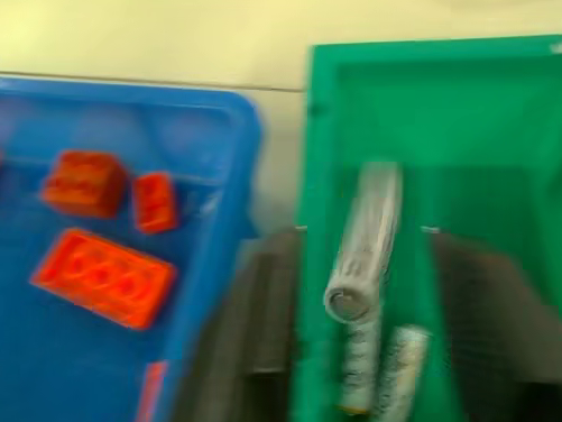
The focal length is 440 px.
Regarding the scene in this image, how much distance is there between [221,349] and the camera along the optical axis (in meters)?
0.064

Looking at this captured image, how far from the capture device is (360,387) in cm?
17.8

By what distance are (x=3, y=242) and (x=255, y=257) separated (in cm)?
24.4

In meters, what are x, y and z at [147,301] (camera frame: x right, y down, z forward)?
(-0.064, 0.044, 0.217)

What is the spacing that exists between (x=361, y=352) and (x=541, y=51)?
136mm

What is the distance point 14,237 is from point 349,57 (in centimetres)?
21.9

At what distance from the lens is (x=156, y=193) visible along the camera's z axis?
0.803 feet

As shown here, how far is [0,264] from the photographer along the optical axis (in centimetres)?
25.8

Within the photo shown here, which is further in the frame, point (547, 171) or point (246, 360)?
point (547, 171)

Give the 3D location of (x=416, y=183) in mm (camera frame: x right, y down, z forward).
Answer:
(69, -14, 222)

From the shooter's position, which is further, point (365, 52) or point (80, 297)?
point (80, 297)

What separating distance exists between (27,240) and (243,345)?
0.797 ft

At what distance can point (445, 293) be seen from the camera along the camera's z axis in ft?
0.267

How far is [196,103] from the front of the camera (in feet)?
0.635

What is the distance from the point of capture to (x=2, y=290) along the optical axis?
250mm

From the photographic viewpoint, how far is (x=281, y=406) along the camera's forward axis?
64 mm

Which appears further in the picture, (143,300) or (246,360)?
(143,300)
